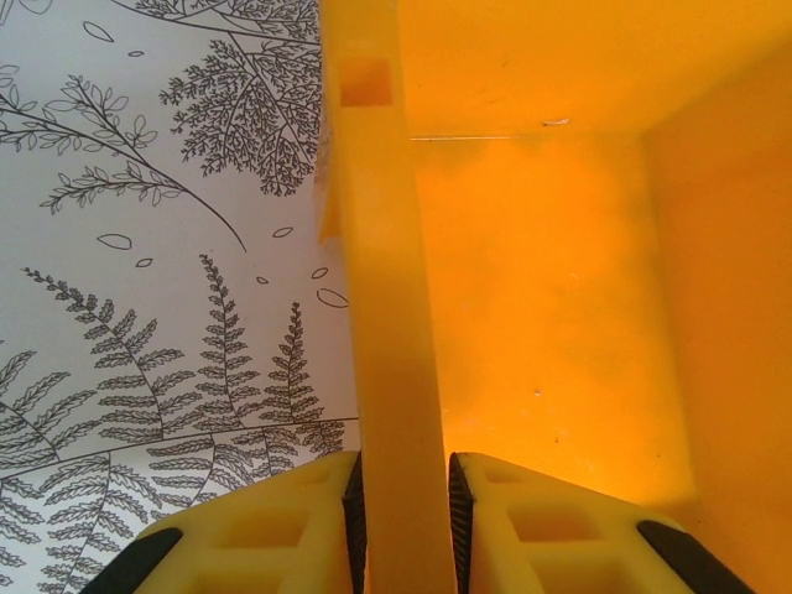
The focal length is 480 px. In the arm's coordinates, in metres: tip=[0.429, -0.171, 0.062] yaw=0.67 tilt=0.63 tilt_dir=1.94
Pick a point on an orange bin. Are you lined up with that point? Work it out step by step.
Orange bin: pixel (545, 309)
Where the gripper would land if lowered vertically: (409, 474)
Gap right in the image ≈ 0.052 m
Gap up in the image ≈ 0.038 m
Image right, in the arm's axes = (cos(yaw), sin(yaw)) = (cos(0.67), sin(0.67)) = (0.784, 0.621)
Image up, in the arm's axes = (-sin(yaw), cos(yaw)) = (-0.621, 0.784)
Move = gap right * image right + gap up * image up = 0.052 * (0.784, 0.621) + 0.038 * (-0.621, 0.784) = (0.017, 0.062) m
Goal = tip + move = (0.429, -0.171) + (0.017, 0.062) = (0.446, -0.109) m
Length of the move = sqrt(0.017^2 + 0.062^2) = 0.064 m
Lined up (within 0.02 m)? 0.064 >= 0.02, so no
